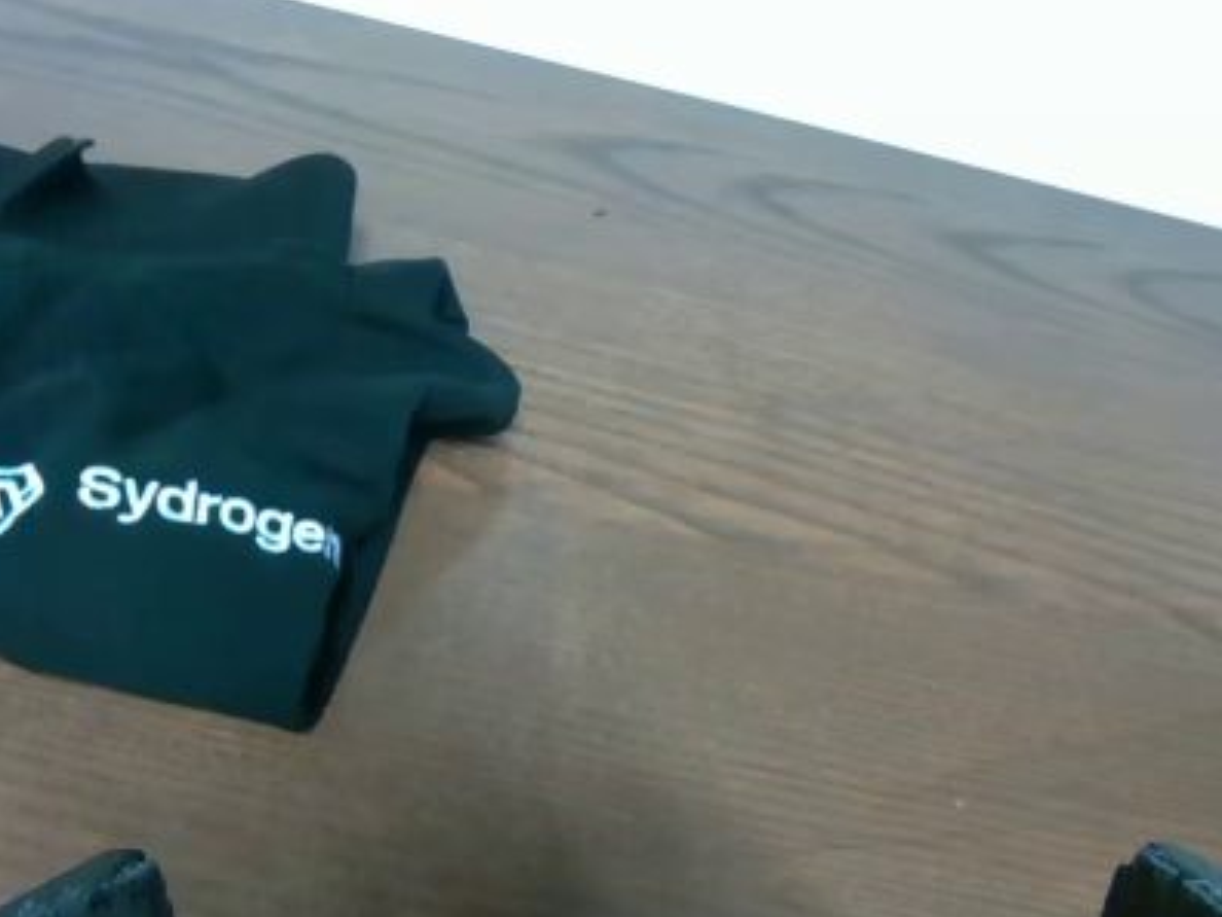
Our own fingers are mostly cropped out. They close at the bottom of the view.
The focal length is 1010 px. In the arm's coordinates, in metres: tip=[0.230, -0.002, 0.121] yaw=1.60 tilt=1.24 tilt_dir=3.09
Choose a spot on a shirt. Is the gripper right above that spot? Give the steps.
Shirt: pixel (16, 393)
Where the gripper would land: below the image
Offset right in the image ~ -0.138 m
Offset up in the image ~ 0.156 m
Image right, in the arm's axes = (cos(yaw), sin(yaw)) = (cos(1.60), sin(1.60)) = (-0.029, 1.000)
Image up, in the arm's axes = (-sin(yaw), cos(yaw)) = (-1.000, -0.029)
Move = offset right * image right + offset up * image up = -0.138 * (-0.029, 1.000) + 0.156 * (-1.000, -0.029) = (-0.152, -0.143) m
Goal = tip + move = (0.230, -0.002) + (-0.152, -0.143) = (0.078, -0.145) m
Distance to move = sqrt((-0.152)**2 + (-0.143)**2) = 0.209 m
Lined up (within 0.02 m)? 0.209 >= 0.02, so no
